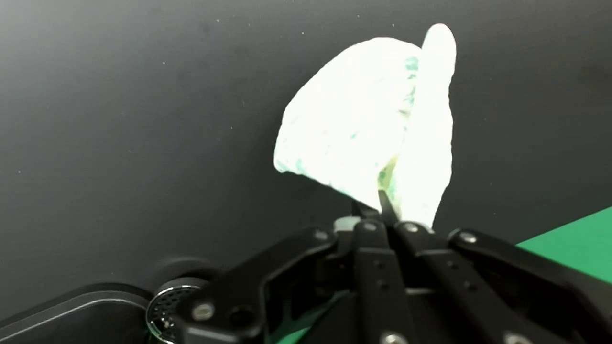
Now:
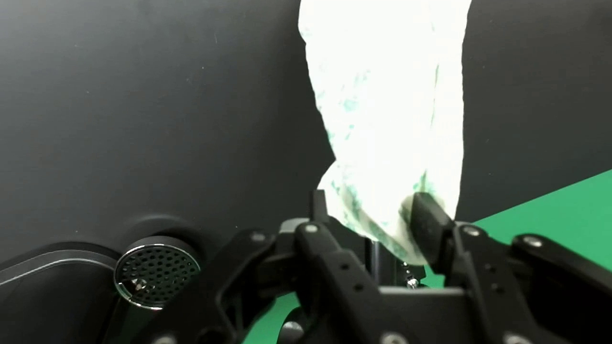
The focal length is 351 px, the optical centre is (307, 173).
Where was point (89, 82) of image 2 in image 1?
[129, 142]
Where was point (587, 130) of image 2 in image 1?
[588, 170]
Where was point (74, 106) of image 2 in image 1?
[116, 163]
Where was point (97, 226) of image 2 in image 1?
[131, 268]
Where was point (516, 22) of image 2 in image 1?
[514, 77]
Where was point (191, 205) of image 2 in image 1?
[216, 248]
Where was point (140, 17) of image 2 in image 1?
[176, 86]
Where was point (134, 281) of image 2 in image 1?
[163, 319]
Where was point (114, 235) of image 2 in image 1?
[146, 277]
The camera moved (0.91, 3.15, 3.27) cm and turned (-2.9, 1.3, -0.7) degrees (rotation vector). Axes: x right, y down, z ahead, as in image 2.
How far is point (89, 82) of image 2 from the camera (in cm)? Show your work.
Match in image 1: (129, 142)
Lens distortion: small
With the camera's turn undone = (129, 142) rotated by (2.9, -1.3, 0.7) degrees = (118, 121)
Disparity in y = 121 - 82 = 39 px
Pixels from centre = 121 - 173 = -52 px
Depth = (focal length * move down - pixels from centre * move ahead) / disparity = (351 * 3.15 - (-52) * 3.27) / 39 = (1105.65 - (-170.04)) / 39 = 1275.69 / 39 = 32.7 cm
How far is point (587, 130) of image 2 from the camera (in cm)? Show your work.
Match in image 1: (588, 170)
Lens distortion: small
With the camera's turn undone = (588, 170) rotated by (2.9, -1.3, 0.7) degrees = (576, 156)
Disparity in y = 156 - 130 = 26 px
Pixels from centre = 156 - 173 = -17 px
Depth = (focal length * move down - pixels from centre * move ahead) / disparity = (351 * 3.15 - (-17) * 3.27) / 26 = (1105.65 - (-55.59)) / 26 = 1161.24 / 26 = 44.7 cm
